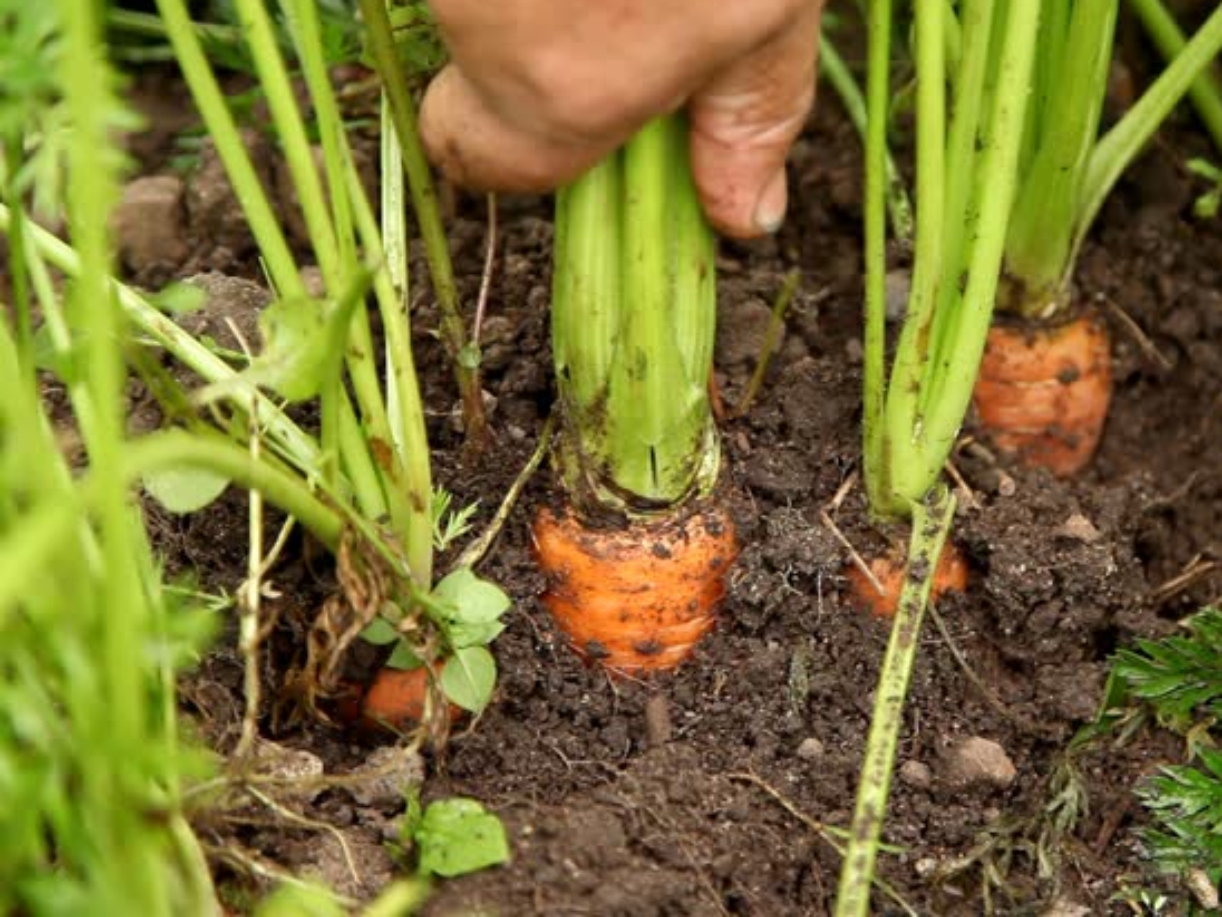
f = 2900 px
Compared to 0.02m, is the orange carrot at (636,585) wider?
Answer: Yes
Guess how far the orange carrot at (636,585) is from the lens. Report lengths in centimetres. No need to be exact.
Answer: 63cm
